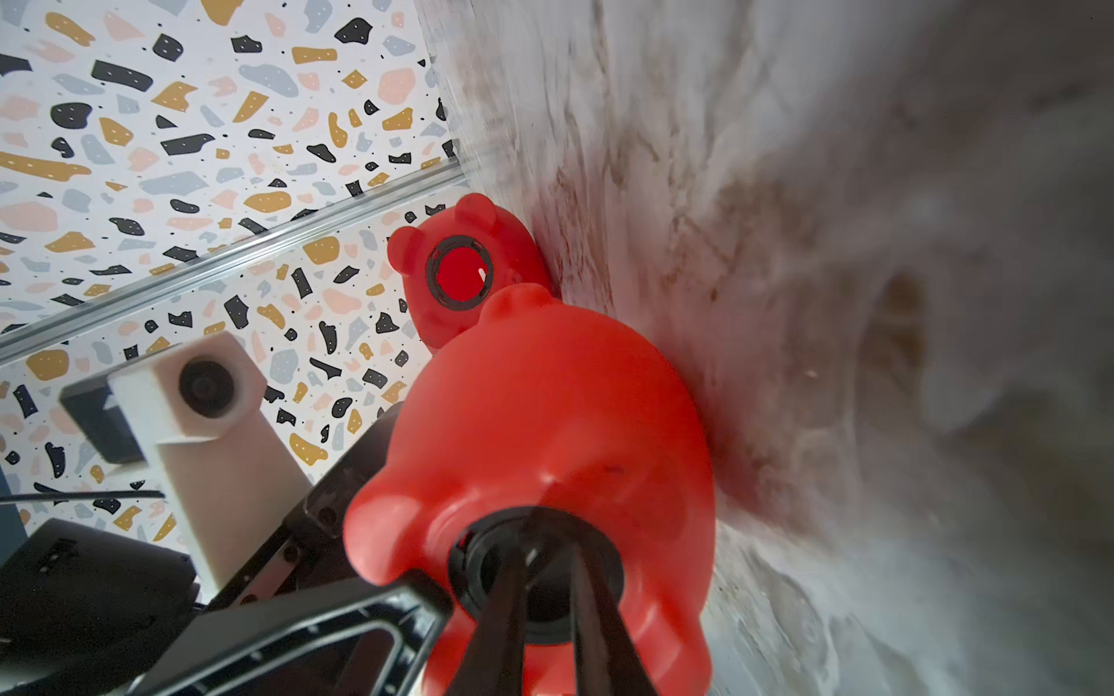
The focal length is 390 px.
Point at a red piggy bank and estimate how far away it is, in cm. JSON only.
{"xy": [470, 252], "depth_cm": 25.1}
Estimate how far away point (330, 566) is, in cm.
15.7
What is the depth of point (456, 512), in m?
0.087
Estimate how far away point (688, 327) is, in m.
0.112
